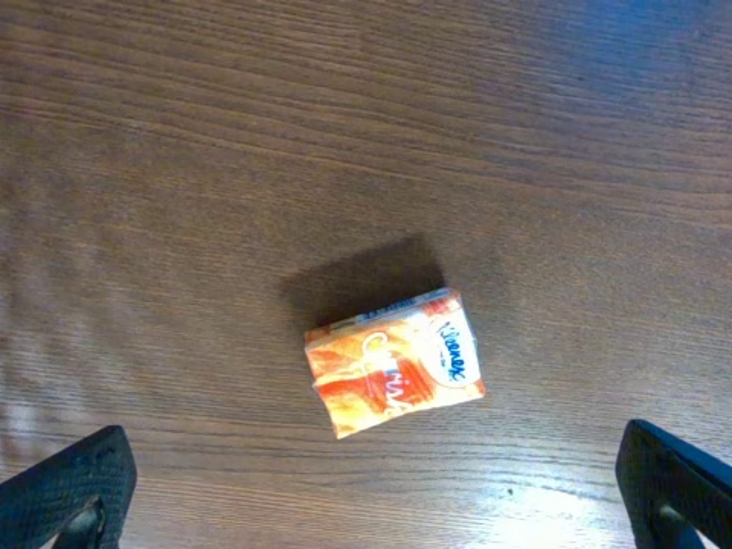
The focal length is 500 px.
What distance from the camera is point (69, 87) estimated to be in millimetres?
228

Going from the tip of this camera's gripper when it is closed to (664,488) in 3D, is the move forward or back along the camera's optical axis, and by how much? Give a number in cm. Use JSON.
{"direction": "back", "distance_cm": 1.7}

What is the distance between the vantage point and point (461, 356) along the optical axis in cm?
22.6

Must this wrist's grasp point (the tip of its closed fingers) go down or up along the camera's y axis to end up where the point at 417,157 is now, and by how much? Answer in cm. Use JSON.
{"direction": "up", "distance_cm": 9.0}

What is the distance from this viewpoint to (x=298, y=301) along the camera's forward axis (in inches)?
9.86

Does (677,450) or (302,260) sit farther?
(302,260)

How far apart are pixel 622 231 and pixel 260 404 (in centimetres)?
20.7

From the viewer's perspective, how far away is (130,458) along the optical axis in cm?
9.7

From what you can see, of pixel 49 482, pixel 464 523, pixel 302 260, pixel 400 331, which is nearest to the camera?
pixel 49 482

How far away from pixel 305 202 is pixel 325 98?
49 mm

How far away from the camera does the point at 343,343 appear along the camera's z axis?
226mm

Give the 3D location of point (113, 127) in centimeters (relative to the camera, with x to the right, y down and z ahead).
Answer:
(-11.7, -6.8, 23.2)

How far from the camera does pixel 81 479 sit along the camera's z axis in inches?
3.12

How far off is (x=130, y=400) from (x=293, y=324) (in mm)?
95

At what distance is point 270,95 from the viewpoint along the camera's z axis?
0.756ft

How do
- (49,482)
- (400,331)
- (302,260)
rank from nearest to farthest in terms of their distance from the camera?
(49,482), (400,331), (302,260)

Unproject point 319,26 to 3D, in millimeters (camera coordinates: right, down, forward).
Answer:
(-21, -113, 225)

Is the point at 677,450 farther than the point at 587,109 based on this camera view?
No

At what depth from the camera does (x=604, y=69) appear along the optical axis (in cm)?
23.1

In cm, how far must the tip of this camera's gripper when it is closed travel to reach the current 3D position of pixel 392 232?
15.9

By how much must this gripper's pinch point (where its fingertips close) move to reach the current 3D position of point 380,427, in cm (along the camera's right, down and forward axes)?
(0.6, 4.8, 17.0)

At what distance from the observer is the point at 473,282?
0.251 m

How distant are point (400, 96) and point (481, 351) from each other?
0.439ft

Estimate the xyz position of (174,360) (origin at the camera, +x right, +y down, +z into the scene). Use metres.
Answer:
(-0.098, 0.044, 0.255)

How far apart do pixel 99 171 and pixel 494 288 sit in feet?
0.656

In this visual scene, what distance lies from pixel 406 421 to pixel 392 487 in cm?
4.0

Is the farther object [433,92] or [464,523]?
[464,523]
